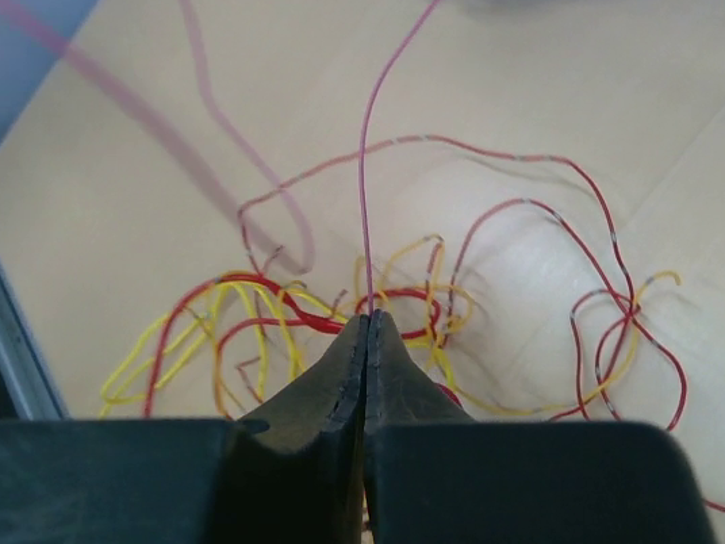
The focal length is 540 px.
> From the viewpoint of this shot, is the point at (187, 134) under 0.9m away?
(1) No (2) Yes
2
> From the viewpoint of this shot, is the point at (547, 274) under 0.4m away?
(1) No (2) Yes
2
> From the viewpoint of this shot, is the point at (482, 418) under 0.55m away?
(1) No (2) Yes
2
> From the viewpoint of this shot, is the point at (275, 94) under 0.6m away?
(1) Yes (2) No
1
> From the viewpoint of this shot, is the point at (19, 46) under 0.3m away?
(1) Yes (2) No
2
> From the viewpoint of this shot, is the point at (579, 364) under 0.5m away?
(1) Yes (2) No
1
